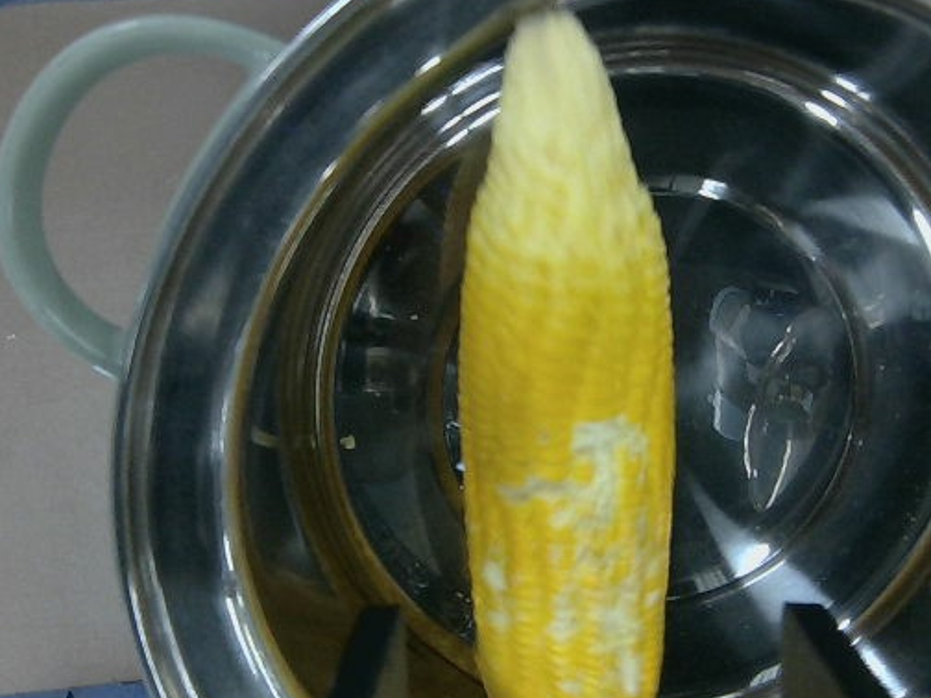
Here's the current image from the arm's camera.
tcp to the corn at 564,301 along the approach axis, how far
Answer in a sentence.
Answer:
Projected onto the approach axis, the distance from the fingertips to the corn at 564,301 comes to 1.7 cm.
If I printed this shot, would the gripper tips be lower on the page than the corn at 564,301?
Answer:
Yes.
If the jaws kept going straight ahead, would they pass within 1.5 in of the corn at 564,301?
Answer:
No.
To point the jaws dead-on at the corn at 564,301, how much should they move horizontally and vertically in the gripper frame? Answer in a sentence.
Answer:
It's 0.4 cm left and 6.3 cm up in the gripper's frame.
